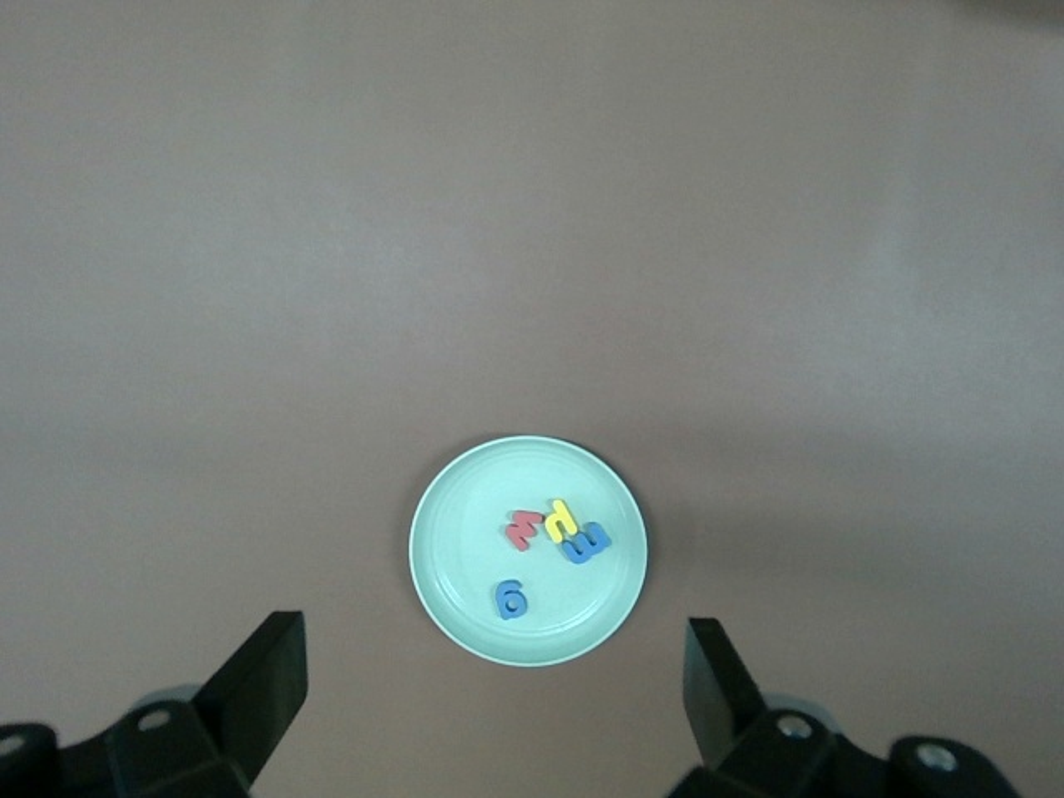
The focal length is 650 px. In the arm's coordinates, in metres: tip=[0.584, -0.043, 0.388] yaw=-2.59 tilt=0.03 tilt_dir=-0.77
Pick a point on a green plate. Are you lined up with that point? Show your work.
Green plate: pixel (571, 602)
Going straight down, the gripper lands at: (529, 453)
Gap right in the picture ~ 0.034 m
Gap up in the picture ~ -0.134 m
Picture right, in the arm's axes = (cos(yaw), sin(yaw)) = (cos(-2.59), sin(-2.59)) = (-0.852, -0.524)
Picture up, in the arm's axes = (-sin(yaw), cos(yaw)) = (0.524, -0.852)
Move = gap right * picture right + gap up * picture up = 0.034 * (-0.852, -0.524) + (-0.134) * (0.524, -0.852) = (-0.099, 0.096) m
Goal = tip + move = (0.584, -0.043) + (-0.099, 0.096) = (0.485, 0.053) m
Distance to move = sqrt((-0.099)**2 + 0.096**2) = 0.138 m
Lined up (within 0.02 m)? 0.138 >= 0.02, so no
